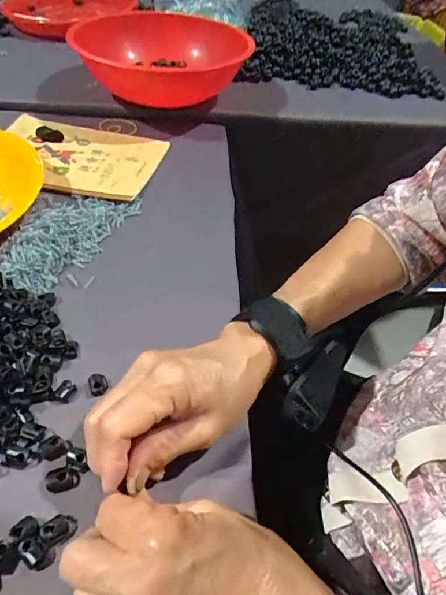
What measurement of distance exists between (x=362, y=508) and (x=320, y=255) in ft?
0.625

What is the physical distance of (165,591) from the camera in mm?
193

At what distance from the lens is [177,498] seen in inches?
10.83

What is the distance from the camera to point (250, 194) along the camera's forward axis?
2.354ft

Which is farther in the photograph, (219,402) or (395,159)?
(395,159)

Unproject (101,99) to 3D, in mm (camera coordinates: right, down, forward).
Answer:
(-193, -315, 661)

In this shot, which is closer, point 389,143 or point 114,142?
point 114,142

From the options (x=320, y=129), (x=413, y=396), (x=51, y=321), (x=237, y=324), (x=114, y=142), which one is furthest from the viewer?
(x=320, y=129)

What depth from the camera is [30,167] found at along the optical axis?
0.474 metres

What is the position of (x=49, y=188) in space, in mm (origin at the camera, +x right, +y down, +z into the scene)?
(-193, -122, 465)

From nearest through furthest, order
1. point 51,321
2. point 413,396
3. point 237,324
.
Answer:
1. point 413,396
2. point 237,324
3. point 51,321

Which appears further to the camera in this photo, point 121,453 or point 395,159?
point 395,159

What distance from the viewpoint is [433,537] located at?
25.4 centimetres

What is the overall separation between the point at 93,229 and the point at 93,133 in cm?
20.8

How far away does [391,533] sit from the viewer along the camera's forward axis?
279 mm

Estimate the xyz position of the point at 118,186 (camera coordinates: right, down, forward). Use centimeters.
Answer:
(-12.3, -13.0, 49.3)

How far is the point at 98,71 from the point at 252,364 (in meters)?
0.402

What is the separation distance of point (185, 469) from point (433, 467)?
0.483 ft

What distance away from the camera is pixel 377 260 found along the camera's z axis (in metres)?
0.345

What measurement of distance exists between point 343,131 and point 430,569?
25.13 inches

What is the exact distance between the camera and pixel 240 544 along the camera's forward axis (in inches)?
8.20

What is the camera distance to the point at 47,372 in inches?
12.45

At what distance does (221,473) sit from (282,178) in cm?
55.4
